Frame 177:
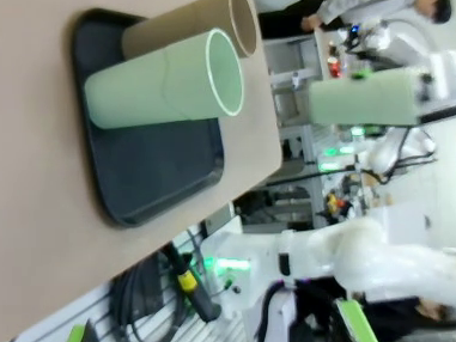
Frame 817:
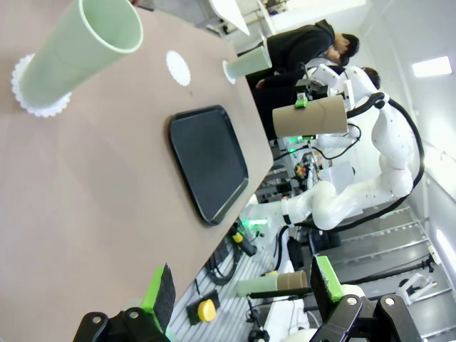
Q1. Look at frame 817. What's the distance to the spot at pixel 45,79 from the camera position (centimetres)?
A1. approx. 21.8 centimeters

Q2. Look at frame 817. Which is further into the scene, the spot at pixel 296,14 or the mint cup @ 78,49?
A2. the spot at pixel 296,14

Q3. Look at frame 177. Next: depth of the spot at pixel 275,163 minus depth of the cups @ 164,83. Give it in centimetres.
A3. approx. 67.5 centimeters

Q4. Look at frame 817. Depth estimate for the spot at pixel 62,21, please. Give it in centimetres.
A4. approx. 17.4 centimeters

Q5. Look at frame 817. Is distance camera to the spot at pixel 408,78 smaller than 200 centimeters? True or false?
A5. false

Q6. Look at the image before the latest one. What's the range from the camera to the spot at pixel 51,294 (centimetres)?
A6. approx. 38.0 centimeters

